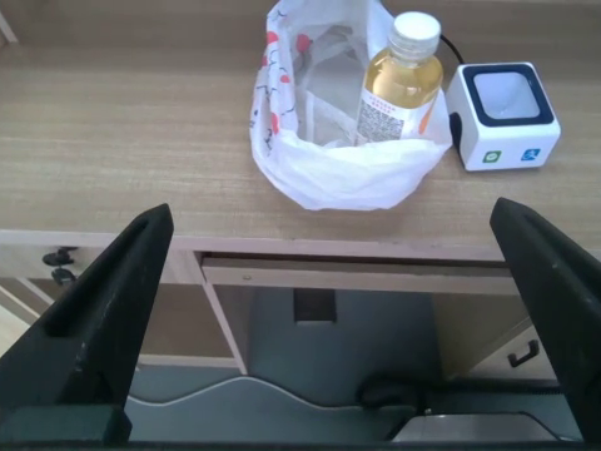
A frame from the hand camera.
Operator: Given the spot at <518, 99> and the bag located at <328, 176>, return the one farther from the camera.
Robot: the spot at <518, 99>
Operator: How far is the spot at <165, 173> from where the picture was taken?
Robot: approx. 45.8 cm
Operator: Compare the depth of the spot at <36, 109> and the spot at <202, 363>; which is closer to the camera?
Robot: the spot at <36, 109>
Operator: Which of the two, the spot at <432, 25> or the spot at <322, 252>, is further from the camera?
Robot: the spot at <322, 252>
Operator: Is the spot at <431, 211> less than 80 cm away from where the picture was taken?
Robot: yep
